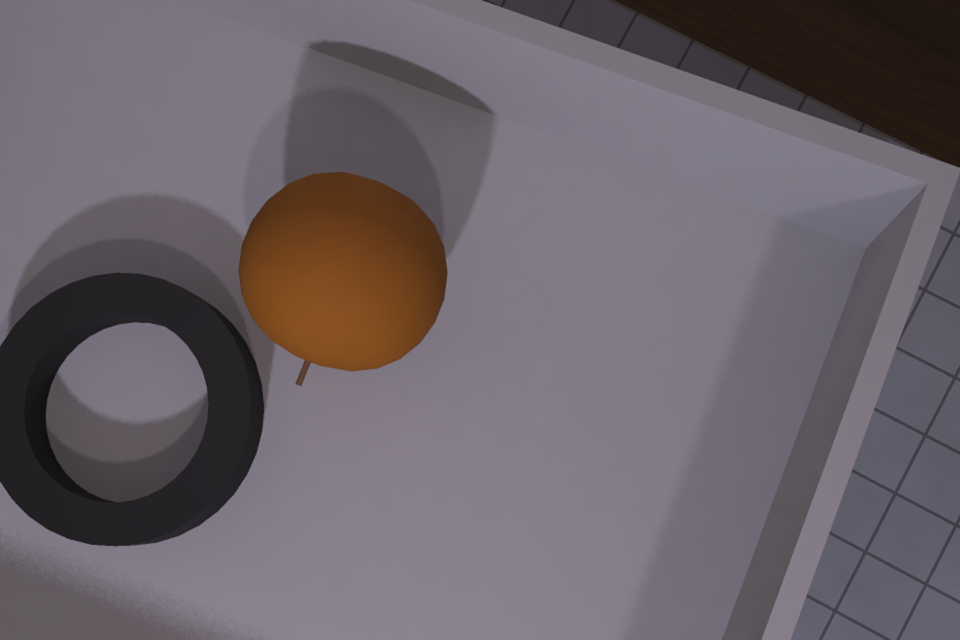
How far is point column 154, row 546 from where the picture was taken? Reply in plain English.
Answer:
The range from the camera to point column 154, row 546 is 0.615 metres.
If I'm looking through this camera, how far away is point column 504, row 357? Reply in plain English.
Answer:
The photo places point column 504, row 357 at a depth of 0.614 metres.
Kindly provide the distance between point column 705, row 182 and point column 911, row 578. Reply in plain English.
Answer:
The 3D distance between point column 705, row 182 and point column 911, row 578 comes to 0.178 metres.
What's the camera depth reading for point column 705, row 182? Reply in plain English.
Answer:
Point column 705, row 182 sits 0.603 metres from the camera.
Are the camera and point column 543, row 163 separated by more than 0.4 metres? (Y/N)
Answer:
Y.
the depth at point column 911, row 578? Reply in plain English.
Answer:
The depth of point column 911, row 578 is 0.592 metres.
